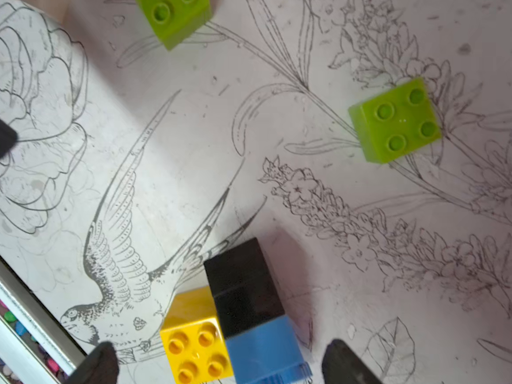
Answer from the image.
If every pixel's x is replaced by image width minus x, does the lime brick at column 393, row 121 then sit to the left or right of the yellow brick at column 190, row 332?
left

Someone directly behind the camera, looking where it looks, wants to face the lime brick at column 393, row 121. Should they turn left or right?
right

